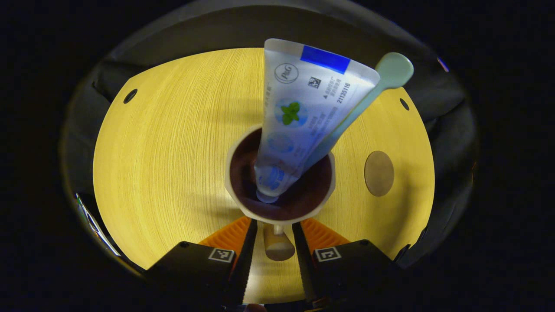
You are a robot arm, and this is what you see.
### Along the viewing direction, how far away is the point at (336,160) in centimetres?
19.2 centimeters

### Camera-wise, the point at (305,259) or the point at (201,115), which is closer?
the point at (305,259)

### please estimate depth for the point at (171,208)
(Unit: centimetres)
14.4 centimeters

### How far is the point at (336,160) away from the point at (201,115) in centimetres?
21.9 centimeters

